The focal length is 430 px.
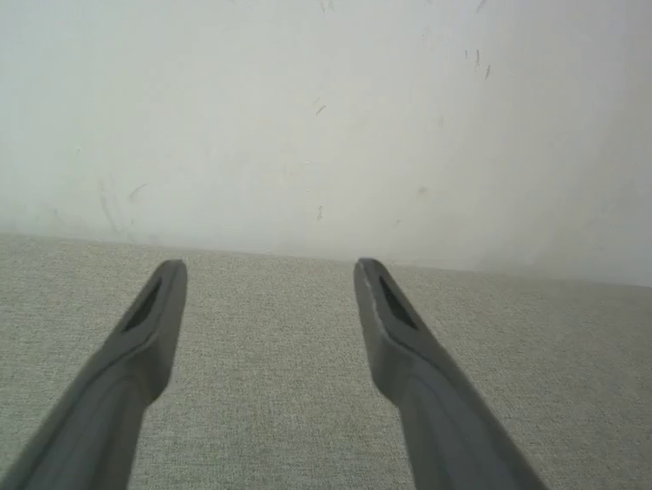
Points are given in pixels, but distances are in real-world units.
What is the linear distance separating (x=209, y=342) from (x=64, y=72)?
12.84 inches

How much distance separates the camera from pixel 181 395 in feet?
0.813

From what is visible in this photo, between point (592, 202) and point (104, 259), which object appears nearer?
point (104, 259)

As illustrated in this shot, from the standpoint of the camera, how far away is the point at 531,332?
38.2cm

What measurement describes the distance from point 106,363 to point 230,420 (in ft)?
0.605

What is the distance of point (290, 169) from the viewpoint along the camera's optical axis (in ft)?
1.662

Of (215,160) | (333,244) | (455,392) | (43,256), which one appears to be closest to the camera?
(455,392)

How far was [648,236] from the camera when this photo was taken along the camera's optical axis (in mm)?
675

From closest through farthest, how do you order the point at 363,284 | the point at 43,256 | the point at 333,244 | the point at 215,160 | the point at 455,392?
1. the point at 455,392
2. the point at 363,284
3. the point at 43,256
4. the point at 215,160
5. the point at 333,244

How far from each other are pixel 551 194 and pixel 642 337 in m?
0.235

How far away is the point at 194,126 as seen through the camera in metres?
0.457

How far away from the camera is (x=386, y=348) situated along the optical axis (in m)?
0.082

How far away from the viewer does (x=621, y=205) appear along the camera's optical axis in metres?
0.632

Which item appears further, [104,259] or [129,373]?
[104,259]

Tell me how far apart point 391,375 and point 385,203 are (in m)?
0.486

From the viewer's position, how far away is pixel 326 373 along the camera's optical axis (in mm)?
287

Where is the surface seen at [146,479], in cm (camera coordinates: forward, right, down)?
(20.4, -8.5, 11.1)

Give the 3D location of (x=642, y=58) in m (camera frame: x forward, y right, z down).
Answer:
(0.514, 0.374, -0.220)

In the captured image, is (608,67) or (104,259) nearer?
(104,259)

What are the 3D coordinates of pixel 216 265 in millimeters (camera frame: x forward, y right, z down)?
(380, -99, 19)

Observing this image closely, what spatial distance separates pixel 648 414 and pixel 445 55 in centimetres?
36.7

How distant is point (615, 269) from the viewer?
2.295 feet

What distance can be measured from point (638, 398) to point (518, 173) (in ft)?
1.017
